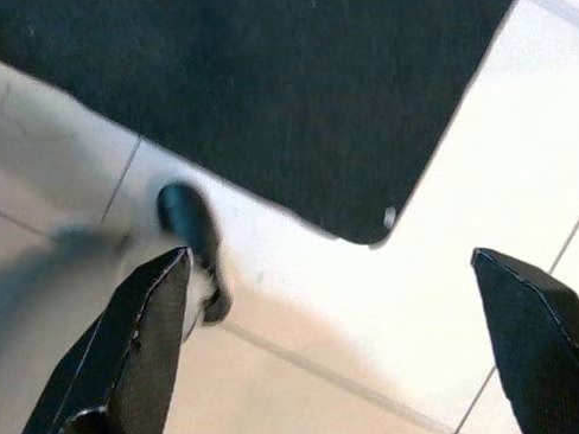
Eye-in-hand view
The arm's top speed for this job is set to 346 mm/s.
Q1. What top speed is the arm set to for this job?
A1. 346 mm/s

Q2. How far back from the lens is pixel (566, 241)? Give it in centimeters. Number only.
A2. 69.1

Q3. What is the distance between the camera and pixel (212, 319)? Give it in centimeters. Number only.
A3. 68.1

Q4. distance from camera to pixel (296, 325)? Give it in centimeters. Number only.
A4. 70.7

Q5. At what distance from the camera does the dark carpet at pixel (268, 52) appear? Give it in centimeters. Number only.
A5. 63.4

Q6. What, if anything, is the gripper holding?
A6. The gripper does not appear to be holding anything.

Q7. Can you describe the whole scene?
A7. The camera looks down at a pale tiled floor with a dark mat or carpet across the top. Two dark gripper fingers reach in from the lower left and lower right. On the left there is a blurry dark shape that looks like a shoe, with a pale blurred area beside it.

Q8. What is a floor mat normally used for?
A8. Covering and protecting the floor

